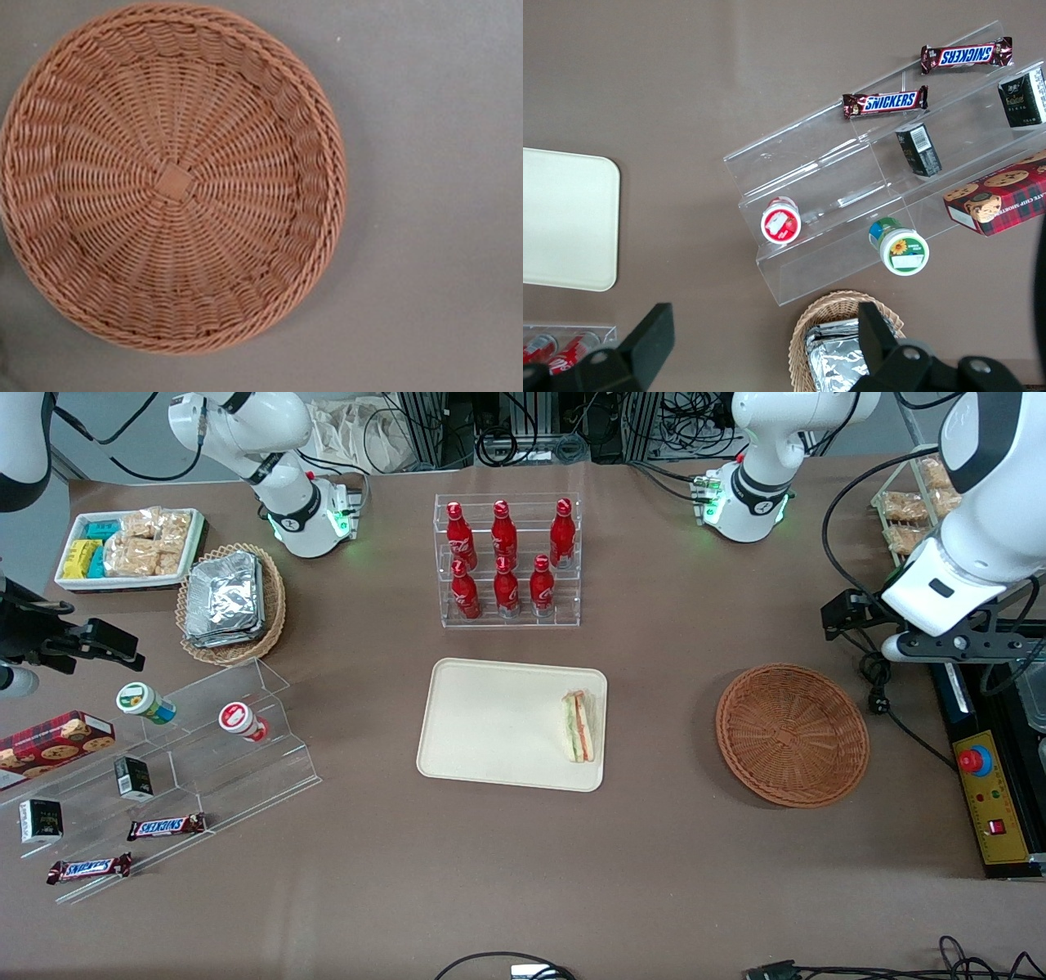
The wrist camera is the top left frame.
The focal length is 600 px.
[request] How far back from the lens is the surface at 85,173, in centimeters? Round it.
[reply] 53 centimeters
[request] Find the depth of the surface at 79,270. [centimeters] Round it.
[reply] 53 centimeters
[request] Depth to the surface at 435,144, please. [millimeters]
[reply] 547 millimeters
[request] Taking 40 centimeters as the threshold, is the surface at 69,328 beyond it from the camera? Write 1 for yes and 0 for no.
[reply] 1
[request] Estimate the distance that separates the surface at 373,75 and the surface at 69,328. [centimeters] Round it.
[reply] 37 centimeters
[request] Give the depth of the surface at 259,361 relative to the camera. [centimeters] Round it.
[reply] 58 centimeters
